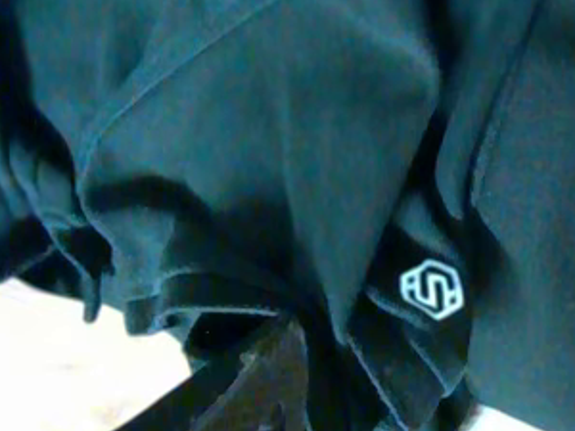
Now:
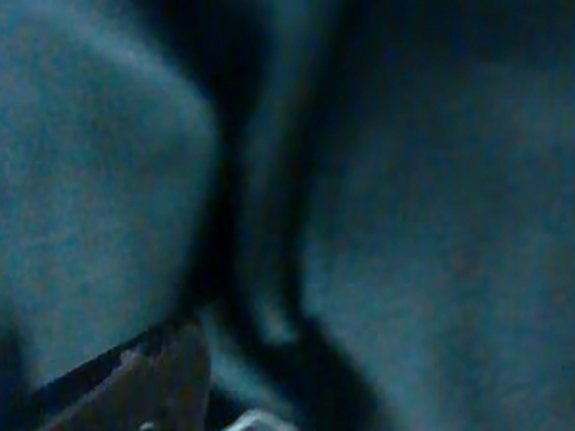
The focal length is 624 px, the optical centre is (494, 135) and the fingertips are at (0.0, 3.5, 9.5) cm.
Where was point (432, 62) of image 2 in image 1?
[571, 64]
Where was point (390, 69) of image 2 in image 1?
[546, 66]
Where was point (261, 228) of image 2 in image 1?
[456, 150]
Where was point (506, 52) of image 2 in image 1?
out of view
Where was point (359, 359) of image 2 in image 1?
[496, 235]
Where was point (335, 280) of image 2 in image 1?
[494, 185]
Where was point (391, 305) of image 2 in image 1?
[525, 202]
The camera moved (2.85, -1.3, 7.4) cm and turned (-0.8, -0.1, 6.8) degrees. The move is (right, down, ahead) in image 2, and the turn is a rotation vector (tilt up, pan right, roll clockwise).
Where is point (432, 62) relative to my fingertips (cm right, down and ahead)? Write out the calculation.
Match in image 1: (571, 64)
Lens distortion: small
Without the rotation = (571, 64) rotated by (0.8, 0.1, -6.8) degrees = (563, 46)
Parallax in x = 563 - 432 = 131 px
Pixels from centre = 563 - 494 = 69 px
Depth = (focal length × move right - pixels from centre × move ahead) / parallax = (624 × 2.85 - 69 × 7.4) / 131 = (1778.4 - 510.6) / 131 = 1267.8 / 131 = 9.7 cm
Right of the camera = (x - centre x) × depth / focal length = (432 - 494) × 9.7 / 624 = -1.0 cm
Down from the camera = (y - centre y) × depth / focal length = (62 - 135) × 9.7 / 624 = -1.1 cm
From the fingertips = (right, down, depth) - fingertips = (-1.0, -1.1, 9.7) - (0.0, 3.5, 9.5) = (-1.0, -4.6, 0.2) cm
If I closed now, would that point be between the fingertips? no
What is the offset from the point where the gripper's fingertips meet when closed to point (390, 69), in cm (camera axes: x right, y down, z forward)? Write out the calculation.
Match in image 1: (546, 66)
Lens distortion: small
Without the rotation = (546, 66) rotated by (0.8, 0.1, -6.8) degrees = (538, 51)
Parallax in x = 538 - 390 = 148 px
Pixels from centre = 538 - 494 = 44 px
Depth = (focal length × move right - pixels from centre × move ahead) / parallax = (624 × 2.85 - 44 × 7.4) / 148 = (1778.4 - 325.6) / 148 = 1452.8 / 148 = 9.8 cm
Right of the camera = (x - centre x) × depth / focal length = (390 - 494) × 9.8 / 624 = -1.6 cm
Down from the camera = (y - centre y) × depth / focal length = (69 - 135) × 9.8 / 624 = -1.0 cm
From the fingertips = (right, down, depth) - fingertips = (-1.6, -1.0, 9.8) - (0.0, 3.5, 9.5) = (-1.6, -4.5, 0.3) cm
If I closed now, would that point be between the fingertips? no
